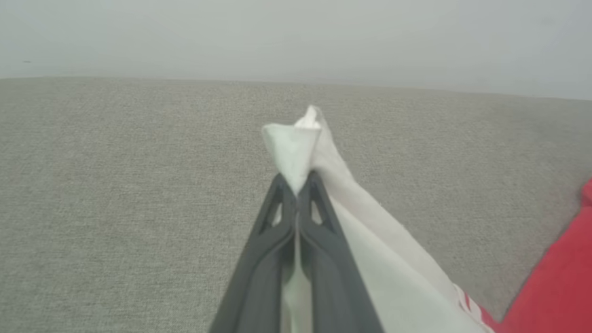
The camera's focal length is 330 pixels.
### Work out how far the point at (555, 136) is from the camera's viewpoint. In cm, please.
38.2 cm.

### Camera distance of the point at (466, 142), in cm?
That's 35.1 cm.

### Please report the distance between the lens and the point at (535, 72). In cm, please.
Looks like 64.6 cm.

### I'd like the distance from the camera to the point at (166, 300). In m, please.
Roughly 0.206 m.

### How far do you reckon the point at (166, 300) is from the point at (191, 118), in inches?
approx 7.8 in

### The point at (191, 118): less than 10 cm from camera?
no

